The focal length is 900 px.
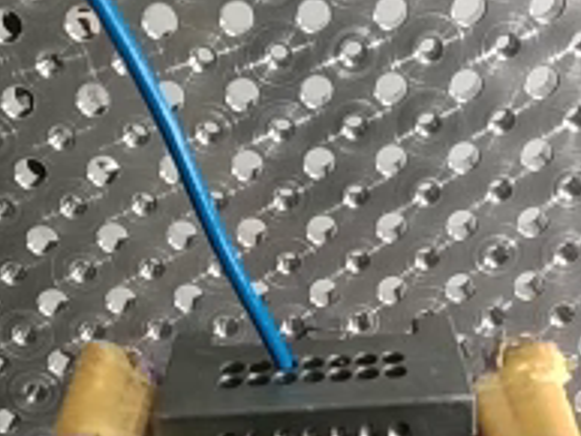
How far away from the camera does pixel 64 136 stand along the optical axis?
25.9cm

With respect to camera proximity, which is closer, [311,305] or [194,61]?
[194,61]

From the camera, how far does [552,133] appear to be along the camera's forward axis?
10.37 inches

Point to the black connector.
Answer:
(305, 389)

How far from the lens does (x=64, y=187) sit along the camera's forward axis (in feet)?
0.862

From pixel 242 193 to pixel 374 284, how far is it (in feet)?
0.165

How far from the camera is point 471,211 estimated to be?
0.892 feet

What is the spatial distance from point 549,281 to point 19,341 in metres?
0.165

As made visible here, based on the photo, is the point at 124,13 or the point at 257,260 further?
the point at 257,260

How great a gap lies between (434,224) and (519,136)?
1.39 inches

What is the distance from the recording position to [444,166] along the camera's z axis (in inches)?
10.46

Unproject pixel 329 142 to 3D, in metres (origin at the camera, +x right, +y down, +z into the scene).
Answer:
(0.011, -0.022, 0.262)

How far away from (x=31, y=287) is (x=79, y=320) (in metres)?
0.017

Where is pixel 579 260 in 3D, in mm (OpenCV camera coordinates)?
(89, 13, 277)

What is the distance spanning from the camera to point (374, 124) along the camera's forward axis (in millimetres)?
261

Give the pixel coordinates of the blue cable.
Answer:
[149,88]

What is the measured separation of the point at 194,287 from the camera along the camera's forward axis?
0.904 ft

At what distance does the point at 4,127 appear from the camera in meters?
0.256
